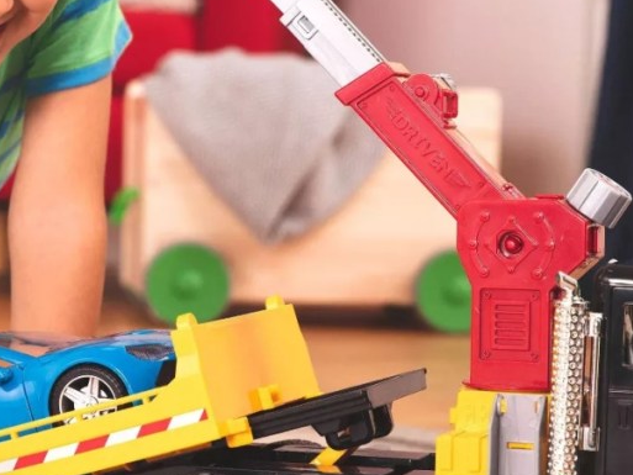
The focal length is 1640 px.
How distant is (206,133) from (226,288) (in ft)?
0.71

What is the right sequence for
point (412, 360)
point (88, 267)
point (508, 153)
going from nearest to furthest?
1. point (88, 267)
2. point (412, 360)
3. point (508, 153)

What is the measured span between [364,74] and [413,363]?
3.62 feet

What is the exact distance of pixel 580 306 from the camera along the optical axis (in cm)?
82

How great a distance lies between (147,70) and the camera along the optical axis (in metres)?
2.59

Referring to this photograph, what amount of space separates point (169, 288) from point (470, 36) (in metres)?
0.75

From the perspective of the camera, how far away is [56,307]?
3.90ft

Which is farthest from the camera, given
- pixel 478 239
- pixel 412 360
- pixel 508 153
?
pixel 508 153

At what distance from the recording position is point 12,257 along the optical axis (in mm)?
1214

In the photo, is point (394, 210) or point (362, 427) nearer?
point (362, 427)

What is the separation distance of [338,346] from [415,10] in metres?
0.88

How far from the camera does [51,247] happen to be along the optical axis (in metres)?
1.20

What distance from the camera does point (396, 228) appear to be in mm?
2319

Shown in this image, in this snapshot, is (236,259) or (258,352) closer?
(258,352)

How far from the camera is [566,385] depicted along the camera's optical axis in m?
0.82

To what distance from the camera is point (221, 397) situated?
86 centimetres

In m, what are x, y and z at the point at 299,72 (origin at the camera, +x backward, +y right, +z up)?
(-2.31, -0.02, 0.23)

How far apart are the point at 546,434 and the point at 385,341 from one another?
1.35m

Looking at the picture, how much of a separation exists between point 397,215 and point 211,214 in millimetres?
263

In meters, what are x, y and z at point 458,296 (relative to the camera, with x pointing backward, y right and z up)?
(-2.30, 0.20, -0.08)

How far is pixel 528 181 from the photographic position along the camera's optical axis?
264cm

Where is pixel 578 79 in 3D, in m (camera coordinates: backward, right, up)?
(-2.58, 0.41, 0.25)

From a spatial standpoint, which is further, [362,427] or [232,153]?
[232,153]
